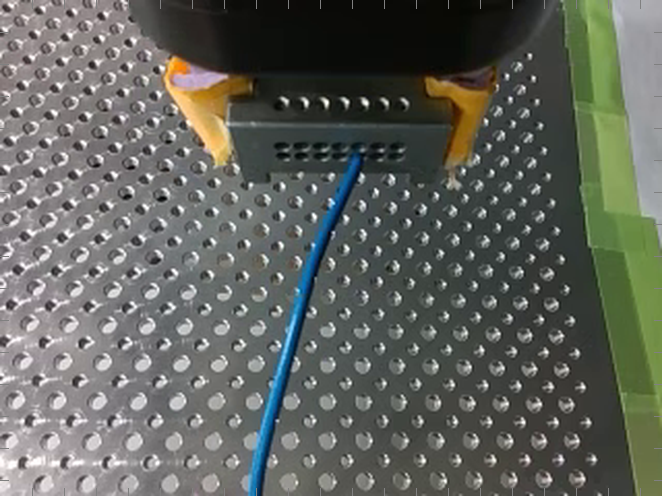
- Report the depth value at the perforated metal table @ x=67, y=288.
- 35.1 cm
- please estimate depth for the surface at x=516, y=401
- 36.0 cm
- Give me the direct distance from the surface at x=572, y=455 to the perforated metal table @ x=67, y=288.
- 29.7 cm
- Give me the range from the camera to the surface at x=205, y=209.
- 37.9 cm
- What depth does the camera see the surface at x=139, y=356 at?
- 34.2 cm
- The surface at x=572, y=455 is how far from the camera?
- 35.3 cm
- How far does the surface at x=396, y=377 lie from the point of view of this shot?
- 35.6 cm
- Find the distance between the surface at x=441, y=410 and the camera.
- 35.2 cm
